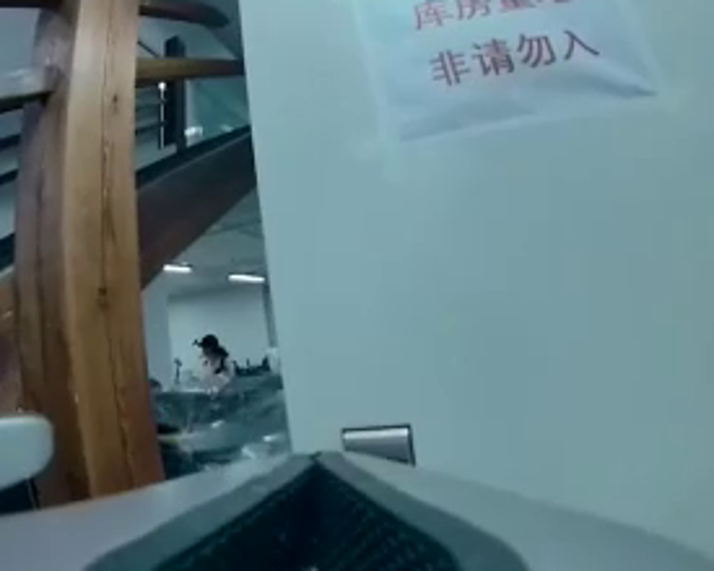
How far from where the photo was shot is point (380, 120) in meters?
0.390

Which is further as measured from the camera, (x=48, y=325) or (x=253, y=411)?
(x=253, y=411)

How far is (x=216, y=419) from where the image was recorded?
38.69 inches

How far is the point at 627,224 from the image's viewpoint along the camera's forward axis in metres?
0.334

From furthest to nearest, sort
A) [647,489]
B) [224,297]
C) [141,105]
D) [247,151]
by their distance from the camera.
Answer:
[224,297] → [141,105] → [247,151] → [647,489]

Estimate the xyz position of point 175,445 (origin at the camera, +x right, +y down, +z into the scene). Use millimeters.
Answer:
(-446, 407, 891)

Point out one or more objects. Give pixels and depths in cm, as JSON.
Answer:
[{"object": "lock plate", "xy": [380, 445], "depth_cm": 37.4}]

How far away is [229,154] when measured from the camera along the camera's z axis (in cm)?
123.8

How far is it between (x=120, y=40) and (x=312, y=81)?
48.1cm

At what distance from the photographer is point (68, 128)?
47.0 cm

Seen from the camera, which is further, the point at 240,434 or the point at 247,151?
the point at 247,151

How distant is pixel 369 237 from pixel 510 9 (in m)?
0.299

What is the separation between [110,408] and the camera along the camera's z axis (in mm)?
492

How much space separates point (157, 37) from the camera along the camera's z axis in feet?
8.606

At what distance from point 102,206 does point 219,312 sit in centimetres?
303.6

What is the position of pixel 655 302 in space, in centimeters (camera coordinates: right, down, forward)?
(27.9, 1.9, 32.6)

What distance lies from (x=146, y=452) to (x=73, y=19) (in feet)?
2.428

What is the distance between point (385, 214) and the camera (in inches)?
15.22
